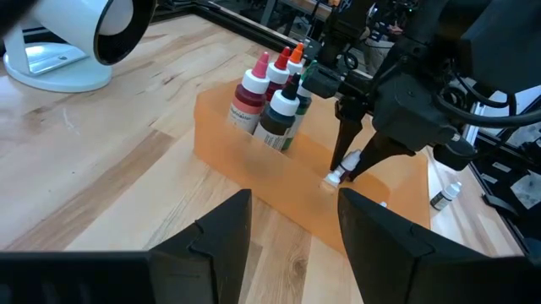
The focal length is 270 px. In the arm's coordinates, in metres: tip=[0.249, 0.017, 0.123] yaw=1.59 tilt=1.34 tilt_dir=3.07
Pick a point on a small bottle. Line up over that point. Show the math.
Small bottle: pixel (448, 194)
Where the gripper would land: below the picture
Error right in the picture ≈ 0.302 m
Error up in the picture ≈ 0.217 m
Picture right, in the arm's axes = (cos(yaw), sin(yaw)) = (cos(1.59), sin(1.59)) = (-0.019, 1.000)
Picture up, in the arm's axes = (-sin(yaw), cos(yaw)) = (-1.000, -0.019)
Move = error right * picture right + error up * picture up = 0.302 * (-0.019, 1.000) + 0.217 * (-1.000, -0.019) = (-0.223, 0.298) m
Target = tip + move = (0.249, 0.017) + (-0.223, 0.298) = (0.026, 0.315) m
Distance to move = sqrt((-0.223)^2 + 0.298^2) = 0.372 m
Lined up already (within 0.02 m)? 0.372 >= 0.02, so no
